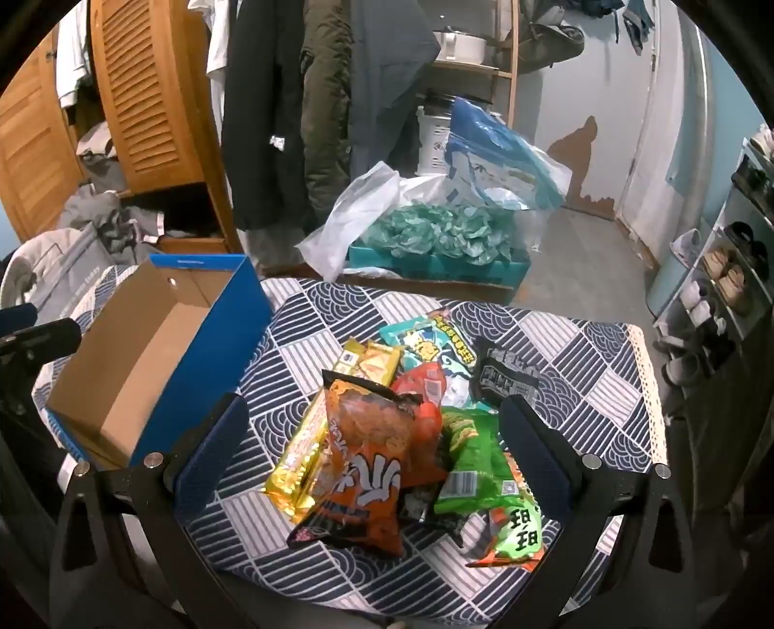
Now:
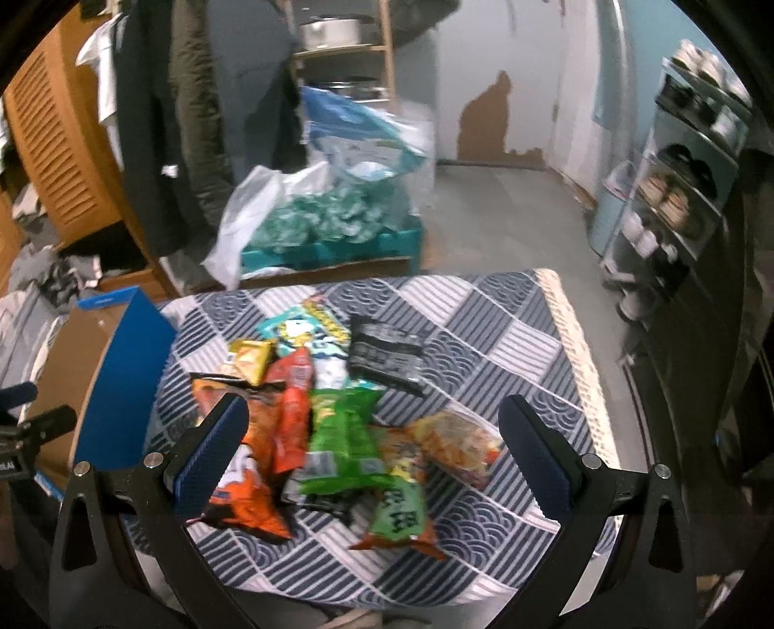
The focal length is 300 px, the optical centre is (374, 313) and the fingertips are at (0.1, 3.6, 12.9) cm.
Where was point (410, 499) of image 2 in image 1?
[533, 519]
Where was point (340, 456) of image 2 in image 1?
[484, 477]
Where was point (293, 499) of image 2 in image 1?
[414, 516]
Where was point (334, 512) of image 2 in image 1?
[453, 530]
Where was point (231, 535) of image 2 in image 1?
[323, 549]
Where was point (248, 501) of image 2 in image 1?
[386, 520]
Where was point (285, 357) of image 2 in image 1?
[414, 368]
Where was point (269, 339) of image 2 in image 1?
[395, 346]
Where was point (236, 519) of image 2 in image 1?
[363, 538]
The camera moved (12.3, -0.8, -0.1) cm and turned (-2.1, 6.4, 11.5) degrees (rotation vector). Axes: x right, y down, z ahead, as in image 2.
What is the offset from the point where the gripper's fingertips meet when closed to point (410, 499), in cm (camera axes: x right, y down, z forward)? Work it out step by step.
In image 1: (533, 519)
Lens distortion: too large to triangulate
Estimated depth ≈ 21.3 cm
Right of the camera ≈ 3.0 cm
Down from the camera ≈ 15.4 cm
From the fingertips = (right, down, depth) - fingertips = (3.0, 15.4, 21.3) - (0.1, 3.6, 12.9) = (2.9, 11.8, 8.4) cm
Would the fingertips close on that exact spot? no
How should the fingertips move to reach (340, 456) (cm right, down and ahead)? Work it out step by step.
In image 1: (484, 477)
Lens distortion: too large to triangulate
Estimated depth ≈ 23.1 cm
Right of the camera ≈ -2.9 cm
Down from the camera ≈ 12.1 cm
From the fingertips = (right, down, depth) - fingertips = (-2.9, 12.1, 23.1) - (0.1, 3.6, 12.9) = (-3.0, 8.5, 10.2) cm
Would the fingertips close on that exact spot? no
